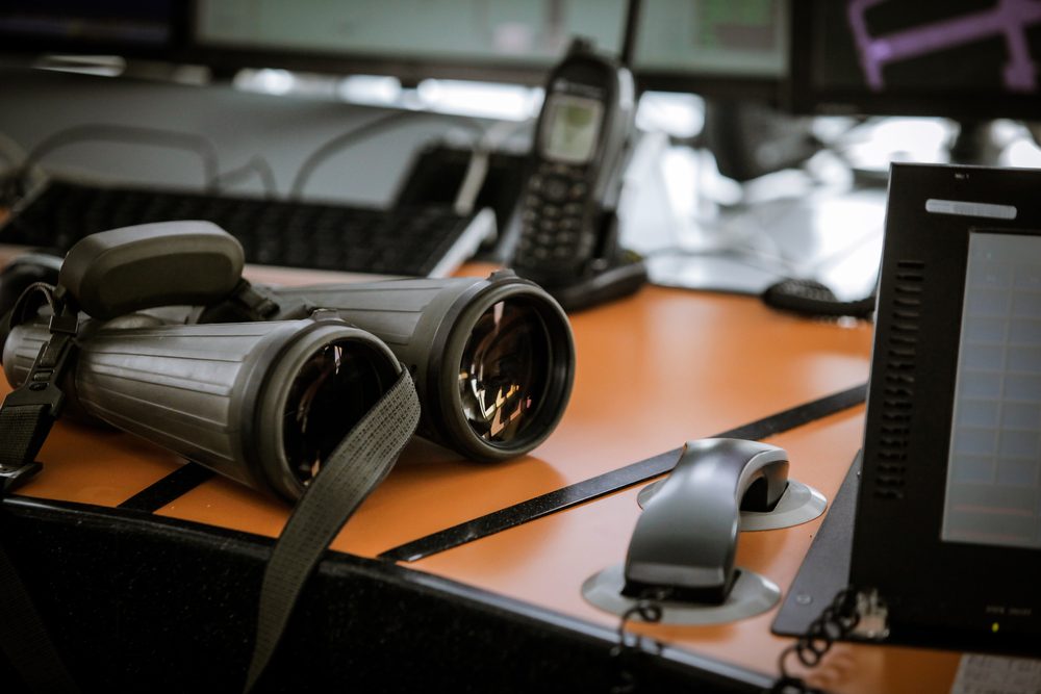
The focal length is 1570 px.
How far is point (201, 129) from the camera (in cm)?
115.2
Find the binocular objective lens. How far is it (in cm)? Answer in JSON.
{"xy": [505, 371], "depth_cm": 70.6}
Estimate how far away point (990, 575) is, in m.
0.592
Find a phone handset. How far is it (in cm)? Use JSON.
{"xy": [580, 182], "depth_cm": 88.8}
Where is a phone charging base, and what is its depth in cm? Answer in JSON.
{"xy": [603, 284], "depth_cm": 89.2}
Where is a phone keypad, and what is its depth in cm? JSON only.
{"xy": [554, 220], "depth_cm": 88.8}
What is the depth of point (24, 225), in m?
0.957
